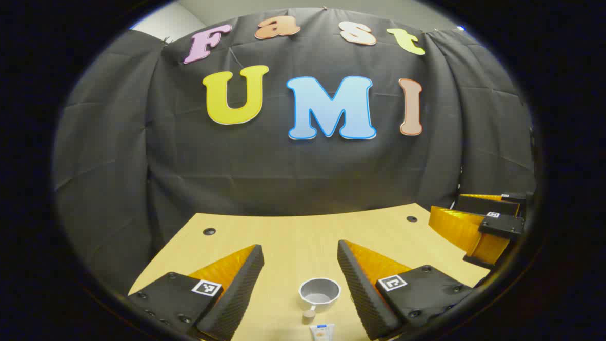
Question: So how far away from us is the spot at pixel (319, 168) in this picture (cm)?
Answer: 72 cm.

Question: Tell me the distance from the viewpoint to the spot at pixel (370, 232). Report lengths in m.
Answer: 0.55 m.

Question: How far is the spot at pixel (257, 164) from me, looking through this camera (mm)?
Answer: 719 mm.

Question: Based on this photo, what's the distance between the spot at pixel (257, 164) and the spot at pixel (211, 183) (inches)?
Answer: 11 in.

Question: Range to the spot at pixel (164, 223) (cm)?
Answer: 71 cm.

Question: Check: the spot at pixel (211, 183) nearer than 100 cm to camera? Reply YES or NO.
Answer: YES.

